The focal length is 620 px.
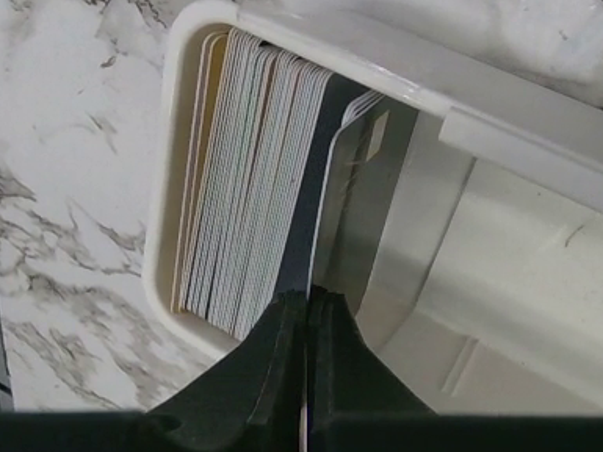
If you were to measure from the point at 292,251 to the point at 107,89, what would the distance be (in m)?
0.130

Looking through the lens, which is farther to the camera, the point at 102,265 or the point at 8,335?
the point at 8,335

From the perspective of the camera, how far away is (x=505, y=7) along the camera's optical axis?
0.528ft

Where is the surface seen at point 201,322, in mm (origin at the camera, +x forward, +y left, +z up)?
(180, 29, -28)

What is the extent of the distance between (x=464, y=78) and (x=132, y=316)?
20.1 centimetres

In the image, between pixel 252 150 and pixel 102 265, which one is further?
pixel 102 265

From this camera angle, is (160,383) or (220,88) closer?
(220,88)

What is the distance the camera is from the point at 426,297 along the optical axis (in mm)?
203

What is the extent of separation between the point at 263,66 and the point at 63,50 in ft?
0.451

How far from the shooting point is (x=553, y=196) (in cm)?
17.1

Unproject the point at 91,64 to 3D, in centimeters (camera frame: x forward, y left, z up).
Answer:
(24.5, 8.2, 6.3)

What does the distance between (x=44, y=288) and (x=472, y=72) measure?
0.249 m

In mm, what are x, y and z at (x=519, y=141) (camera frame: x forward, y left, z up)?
(121, -44, 17)

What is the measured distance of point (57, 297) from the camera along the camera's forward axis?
0.319m

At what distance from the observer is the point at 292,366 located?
0.096m

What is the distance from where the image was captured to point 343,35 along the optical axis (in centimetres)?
16.5

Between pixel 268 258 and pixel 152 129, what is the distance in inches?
4.11

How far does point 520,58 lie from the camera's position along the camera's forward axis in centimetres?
16.4

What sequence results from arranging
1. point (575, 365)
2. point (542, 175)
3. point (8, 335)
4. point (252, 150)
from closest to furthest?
point (542, 175)
point (252, 150)
point (575, 365)
point (8, 335)

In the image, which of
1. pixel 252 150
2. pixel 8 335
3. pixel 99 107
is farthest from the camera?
pixel 8 335

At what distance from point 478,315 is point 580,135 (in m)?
0.080

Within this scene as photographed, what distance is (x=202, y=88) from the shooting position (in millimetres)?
157

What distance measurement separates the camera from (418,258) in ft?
0.650
